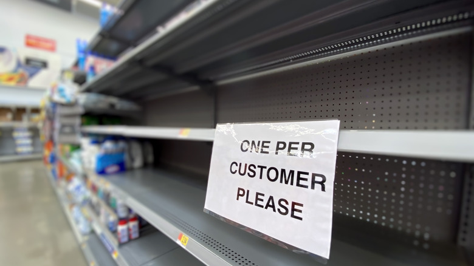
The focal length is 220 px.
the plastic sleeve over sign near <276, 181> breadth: 29.9 cm.
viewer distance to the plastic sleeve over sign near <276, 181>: 45.5 cm.
